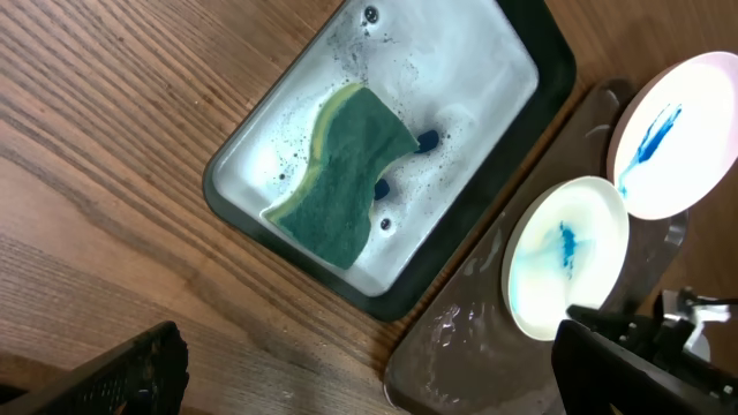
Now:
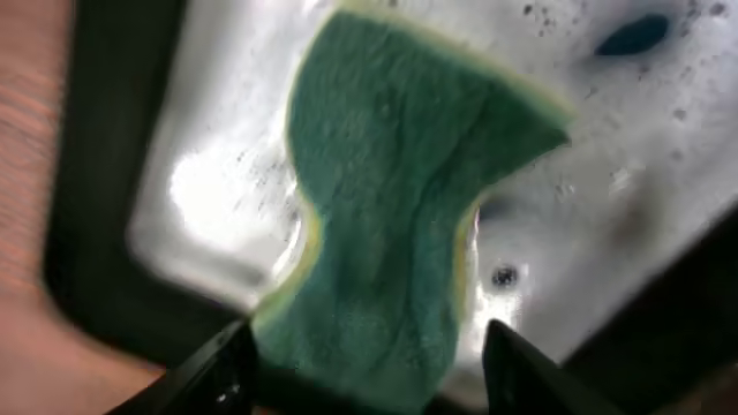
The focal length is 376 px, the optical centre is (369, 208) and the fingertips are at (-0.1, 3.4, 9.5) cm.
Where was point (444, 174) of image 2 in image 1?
[379, 152]
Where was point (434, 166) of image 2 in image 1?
[377, 148]
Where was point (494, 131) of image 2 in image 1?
[398, 140]
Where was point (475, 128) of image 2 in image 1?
[393, 137]
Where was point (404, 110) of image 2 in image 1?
[374, 124]
